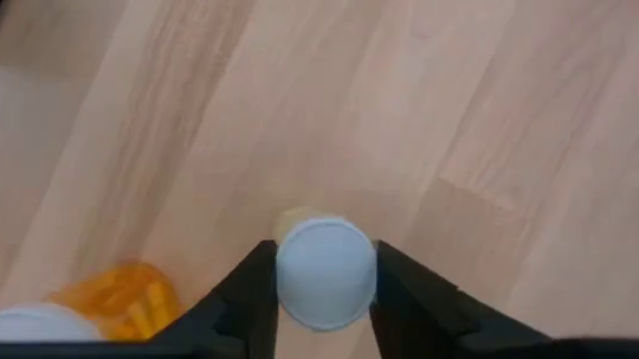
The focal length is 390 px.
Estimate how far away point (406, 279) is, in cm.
7.9
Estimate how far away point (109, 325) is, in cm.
10.6
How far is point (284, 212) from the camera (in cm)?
14.9
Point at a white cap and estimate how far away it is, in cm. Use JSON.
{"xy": [327, 251], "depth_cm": 9.1}
